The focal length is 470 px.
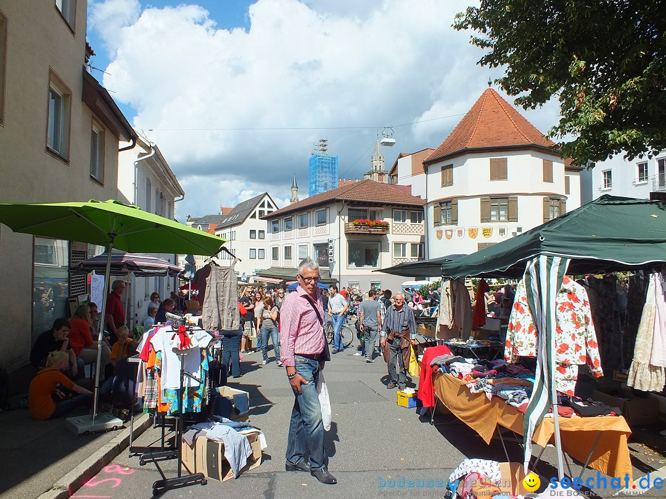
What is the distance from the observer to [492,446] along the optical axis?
582cm

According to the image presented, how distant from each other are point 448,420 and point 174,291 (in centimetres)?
2556

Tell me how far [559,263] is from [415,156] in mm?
43203

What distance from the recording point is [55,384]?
625 centimetres

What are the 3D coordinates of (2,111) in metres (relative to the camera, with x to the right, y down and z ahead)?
(-5.05, -2.10, 7.23)

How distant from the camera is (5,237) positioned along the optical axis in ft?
24.4

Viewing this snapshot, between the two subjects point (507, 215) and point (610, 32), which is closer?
point (610, 32)

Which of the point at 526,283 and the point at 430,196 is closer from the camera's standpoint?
the point at 526,283

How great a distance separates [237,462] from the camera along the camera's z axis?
484cm

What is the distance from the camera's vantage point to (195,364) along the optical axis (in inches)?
207

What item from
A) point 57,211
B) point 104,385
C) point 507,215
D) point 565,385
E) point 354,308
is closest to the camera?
point 565,385

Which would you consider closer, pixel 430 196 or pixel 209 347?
pixel 209 347

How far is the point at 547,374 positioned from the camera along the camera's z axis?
171 inches

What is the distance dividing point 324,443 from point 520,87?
6.49 meters

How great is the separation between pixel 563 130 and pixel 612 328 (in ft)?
10.2

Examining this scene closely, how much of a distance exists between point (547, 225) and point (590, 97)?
277 cm

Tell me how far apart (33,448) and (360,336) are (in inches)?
419

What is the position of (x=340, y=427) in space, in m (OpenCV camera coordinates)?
(0.11, 2.46, 6.53)

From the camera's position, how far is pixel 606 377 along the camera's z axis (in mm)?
7703

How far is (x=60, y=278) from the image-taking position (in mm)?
10156

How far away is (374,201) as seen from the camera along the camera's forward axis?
1548 inches

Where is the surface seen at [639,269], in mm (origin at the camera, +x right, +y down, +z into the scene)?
(3874, 253, 5984)

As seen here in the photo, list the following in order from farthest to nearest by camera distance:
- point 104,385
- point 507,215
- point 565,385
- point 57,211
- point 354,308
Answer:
point 507,215 → point 354,308 → point 104,385 → point 57,211 → point 565,385
